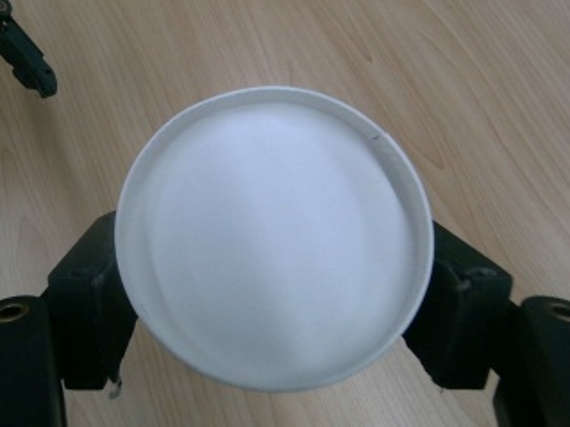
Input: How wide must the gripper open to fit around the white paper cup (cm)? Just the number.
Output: 6.0
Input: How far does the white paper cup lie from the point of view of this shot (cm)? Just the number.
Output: 7.7
